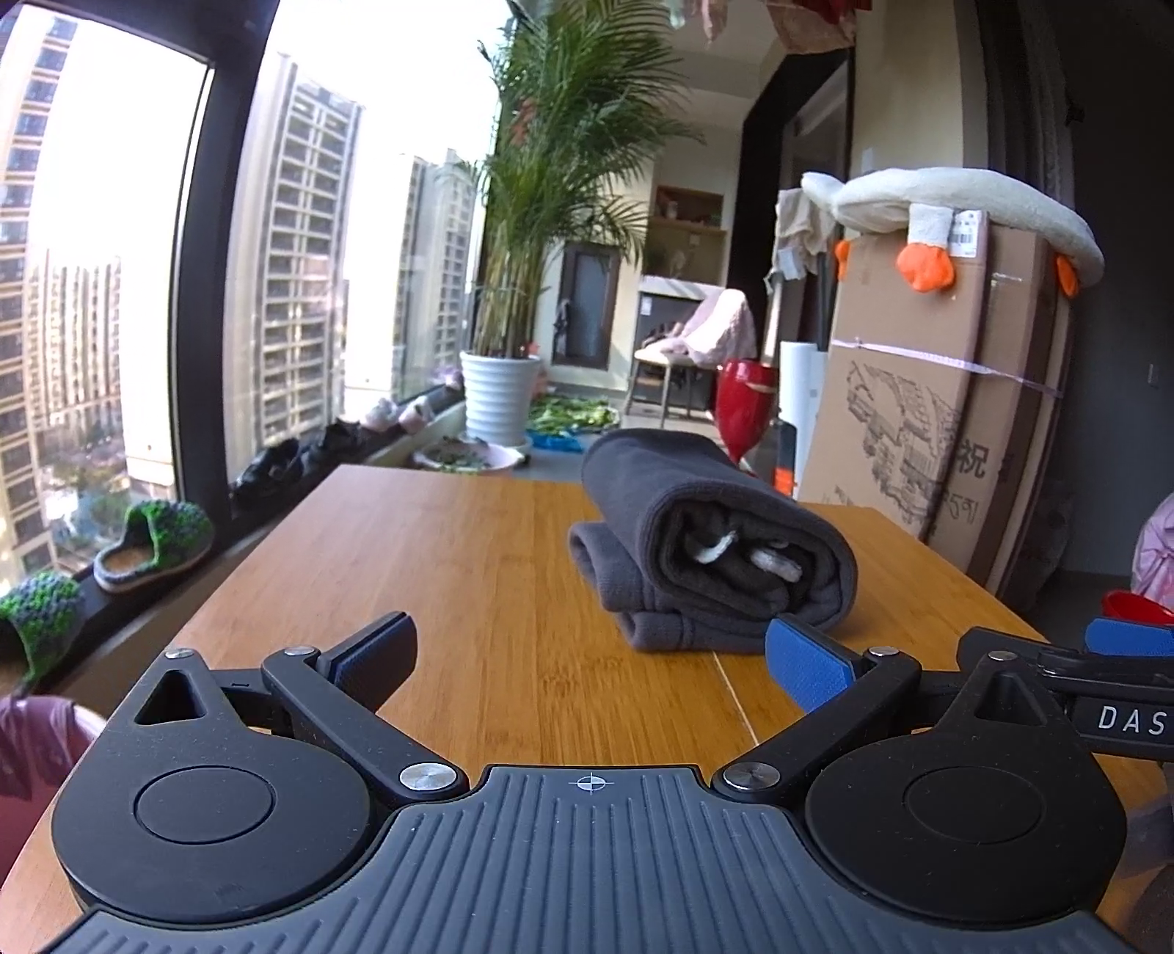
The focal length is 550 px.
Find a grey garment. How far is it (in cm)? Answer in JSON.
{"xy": [662, 488], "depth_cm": 23.1}
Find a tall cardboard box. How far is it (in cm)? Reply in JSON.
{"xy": [1000, 412], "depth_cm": 53.2}
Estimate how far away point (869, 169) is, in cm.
136.4
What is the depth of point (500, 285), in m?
2.00
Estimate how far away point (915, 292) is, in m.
0.62
